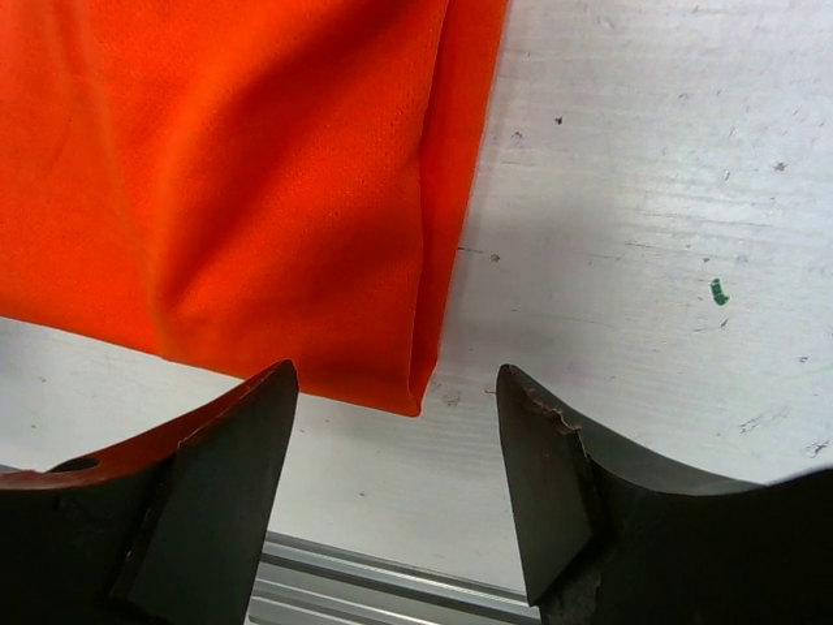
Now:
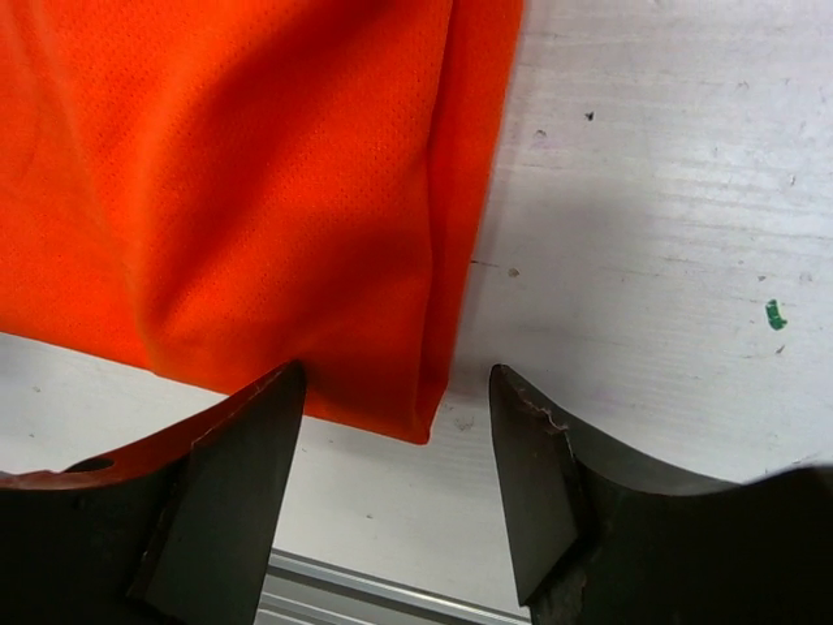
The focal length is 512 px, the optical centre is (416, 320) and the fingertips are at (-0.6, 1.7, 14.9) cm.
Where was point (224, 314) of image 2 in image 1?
[233, 297]
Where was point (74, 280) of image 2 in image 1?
[91, 269]
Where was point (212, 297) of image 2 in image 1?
[223, 281]
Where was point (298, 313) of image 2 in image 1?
[300, 296]
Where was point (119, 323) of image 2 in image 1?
[132, 309]
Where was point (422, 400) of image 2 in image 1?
[414, 377]
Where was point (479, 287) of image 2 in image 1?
[465, 271]
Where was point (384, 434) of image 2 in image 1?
[378, 408]
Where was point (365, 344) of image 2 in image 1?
[363, 322]
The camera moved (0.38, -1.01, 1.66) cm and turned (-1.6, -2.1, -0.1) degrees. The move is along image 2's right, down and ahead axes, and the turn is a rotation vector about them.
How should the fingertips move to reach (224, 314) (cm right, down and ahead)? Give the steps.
Same point in image 1: (233, 297)
Lens distortion: small
Corrected for the turn = (233, 297) rotated by (1.6, 2.1, 0.1) degrees = (254, 283)
Disparity in y = 283 − 314 = -31 px
Pixels from centre = 283 − 320 = -37 px
Depth = (focal length × move down − pixels from centre × move ahead) ÷ disparity = (512 × (-1.01) − (-37) × 1.66) ÷ (-31) = (-517.12 − (-61.42)) ÷ (-31) = -455.7 ÷ (-31) = 14.7 cm
Right of the camera = (x − centre x) × depth ÷ focal length = (224 − 416) × 14.7 ÷ 512 = -5.5 cm
Down from the camera = (y − centre y) × depth ÷ focal length = (314 − 320) × 14.7 ÷ 512 = -0.2 cm
From the fingertips = (right, down, depth) − fingertips = (-5.5, -0.2, 14.7) − (-0.6, 1.7, 14.9) = (-4.9, -1.9, -0.2) cm
If I closed now, would that point be between the fingertips? maybe
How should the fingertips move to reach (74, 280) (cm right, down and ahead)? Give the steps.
Same point in image 1: (91, 269)
Lens distortion: small
Corrected for the turn = (91, 269) rotated by (1.6, 2.1, 0.1) degrees = (116, 255)
Disparity in x = 116 − 74 = 42 px
Pixels from centre = 116 − 416 = -300 px
Depth = (focal length × move right − pixels from centre × move ahead) ÷ disparity = (512 × 0.38 − (-300) × 1.66) ÷ 42 = (194.56 − (-498)) ÷ 42 = 692.56 ÷ 42 = 16.5 cm
Right of the camera ≈ -11.2 cm
Down from the camera ≈ -1.3 cm
From the fingertips = (right, down, depth) − fingertips = (-11.2, -1.3, 16.5) − (-0.6, 1.7, 14.9) = (-10.6, -3.0, 1.6) cm
If I closed now, would that point be between the fingertips? no
